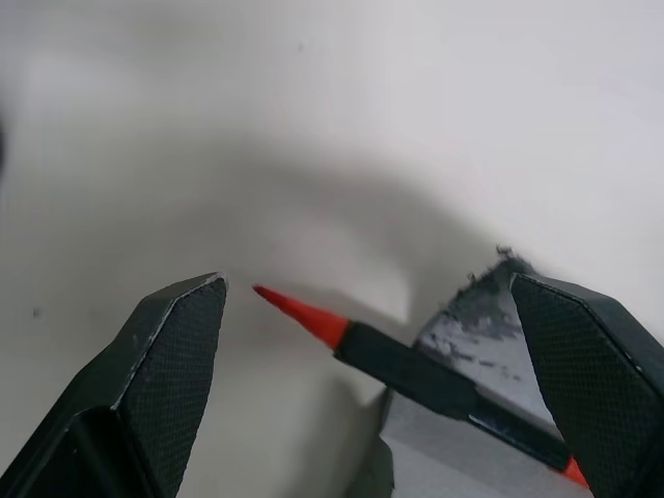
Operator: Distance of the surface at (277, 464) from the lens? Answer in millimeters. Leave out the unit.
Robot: 120
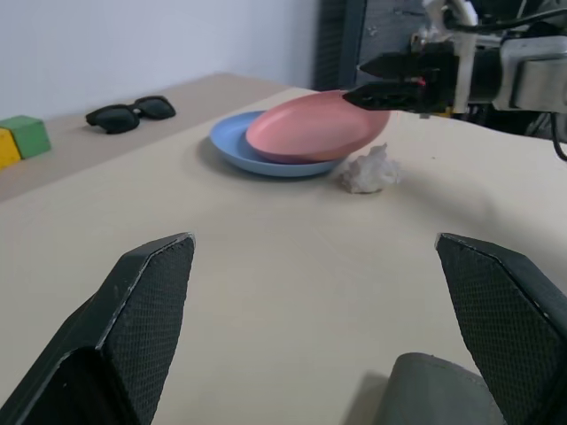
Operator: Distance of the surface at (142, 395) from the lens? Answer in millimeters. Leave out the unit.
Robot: 66
